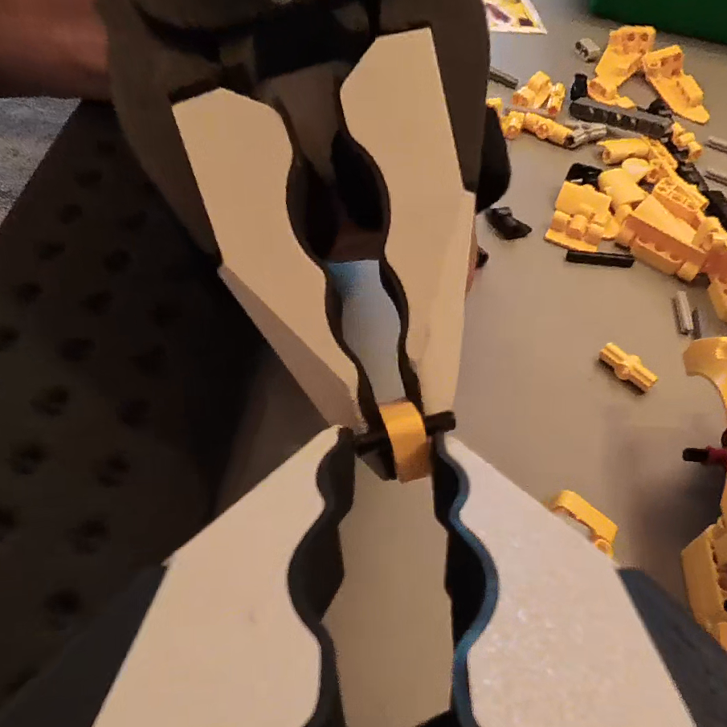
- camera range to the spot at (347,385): 6.1 inches.
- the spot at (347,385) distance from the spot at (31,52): 10.0 inches.
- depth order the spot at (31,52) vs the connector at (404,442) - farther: The spot at (31,52).
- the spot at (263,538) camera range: 3.9 inches.
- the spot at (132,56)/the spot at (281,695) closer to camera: The spot at (281,695).
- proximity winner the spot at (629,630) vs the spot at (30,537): The spot at (629,630).
